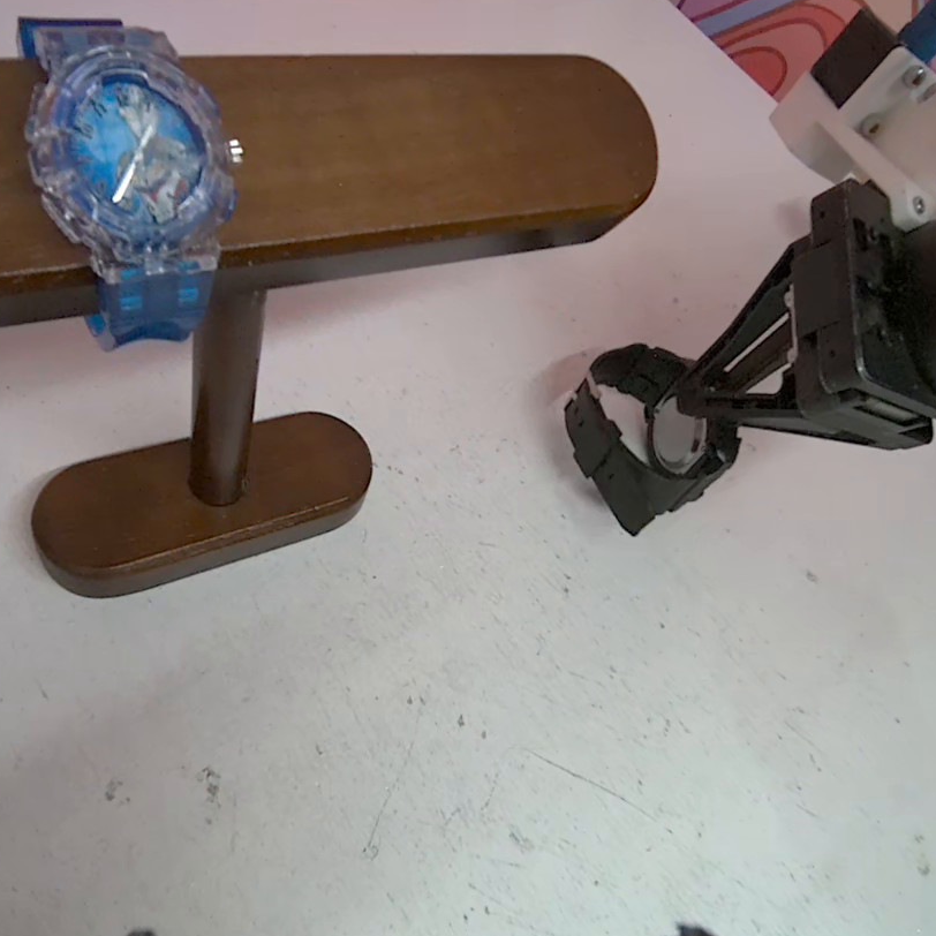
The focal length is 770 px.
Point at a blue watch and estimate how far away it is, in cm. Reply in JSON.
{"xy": [134, 160], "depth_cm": 14.9}
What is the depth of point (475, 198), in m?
0.195
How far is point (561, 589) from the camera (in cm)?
32.7
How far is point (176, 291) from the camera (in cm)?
16.1
